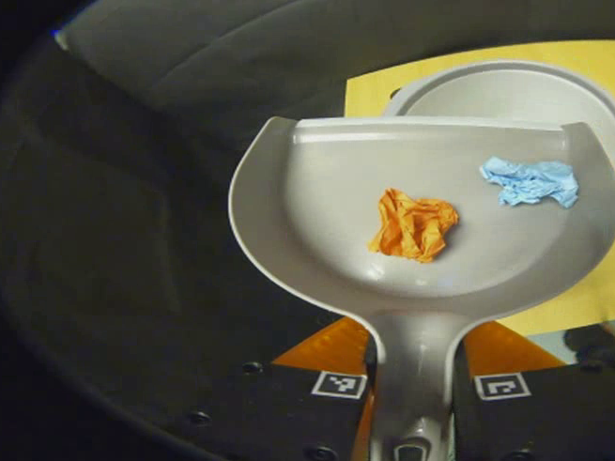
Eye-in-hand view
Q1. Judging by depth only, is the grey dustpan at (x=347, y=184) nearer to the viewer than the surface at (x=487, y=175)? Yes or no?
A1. no

